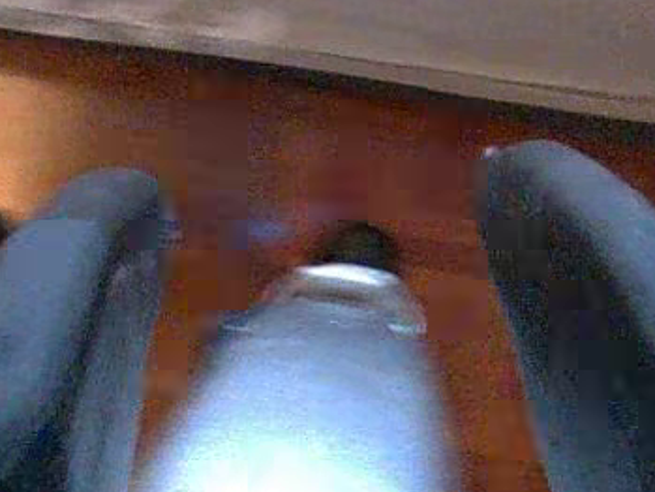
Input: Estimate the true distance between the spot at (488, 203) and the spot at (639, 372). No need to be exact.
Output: 4 centimetres
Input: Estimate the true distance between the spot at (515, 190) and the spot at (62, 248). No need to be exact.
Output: 5 centimetres
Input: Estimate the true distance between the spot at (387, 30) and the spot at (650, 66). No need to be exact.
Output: 12 centimetres
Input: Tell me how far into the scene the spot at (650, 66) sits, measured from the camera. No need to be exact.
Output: 35 centimetres
